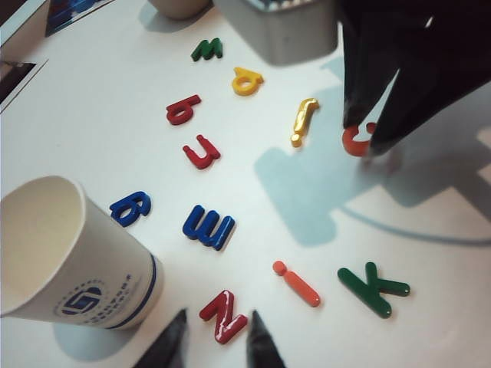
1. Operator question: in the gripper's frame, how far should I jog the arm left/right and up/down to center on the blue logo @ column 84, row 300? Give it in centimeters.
left: 7.2 cm, down: 5.1 cm
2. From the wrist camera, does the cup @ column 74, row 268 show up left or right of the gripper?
left
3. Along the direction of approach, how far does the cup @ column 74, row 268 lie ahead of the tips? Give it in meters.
approximately 0.052 m
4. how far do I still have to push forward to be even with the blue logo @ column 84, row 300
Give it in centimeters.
approximately 5.5 cm
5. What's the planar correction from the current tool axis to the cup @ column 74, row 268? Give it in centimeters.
left: 7.0 cm, down: 2.8 cm
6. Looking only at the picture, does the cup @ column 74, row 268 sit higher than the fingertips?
yes
